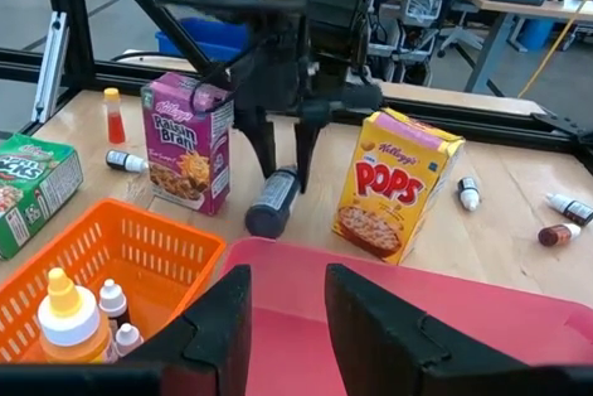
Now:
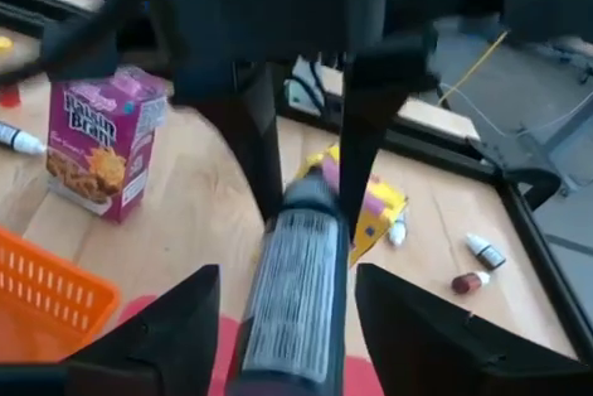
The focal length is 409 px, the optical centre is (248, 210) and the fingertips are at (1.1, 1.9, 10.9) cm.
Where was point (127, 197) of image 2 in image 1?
[216, 191]
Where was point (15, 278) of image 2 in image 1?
[141, 248]
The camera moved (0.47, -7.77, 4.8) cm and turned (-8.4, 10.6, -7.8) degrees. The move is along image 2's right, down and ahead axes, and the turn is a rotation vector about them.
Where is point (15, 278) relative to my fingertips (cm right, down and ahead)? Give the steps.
Match in image 1: (141, 248)
Lens distortion: small
With the camera's turn undone = (141, 248) rotated by (8.4, -10.6, 7.8) degrees = (55, 167)
Disparity in y = 167 - 278 = -111 px
Pixels from centre = 167 - 210 = -43 px
Depth = (focal length * move down - pixels from centre * move ahead) / disparity = (409 * (-7.77) - (-43) * 4.8) / (-111) = (-3177.93 - (-206.4)) / (-111) = -2971.53 / (-111) = 26.8 cm
Right of the camera = (x - centre x) * depth / focal length = (15 - 248) * 26.8 / 409 = -15.3 cm
Down from the camera = (y - centre y) * depth / focal length = (278 - 210) * 26.8 / 409 = 4.5 cm
Offset = (right, down, depth) - fingertips = (-15.3, 4.5, 26.8) - (1.1, 1.9, 10.9) = (-16.4, 2.6, 15.9) cm
Would the fingertips close on that exact spot? no
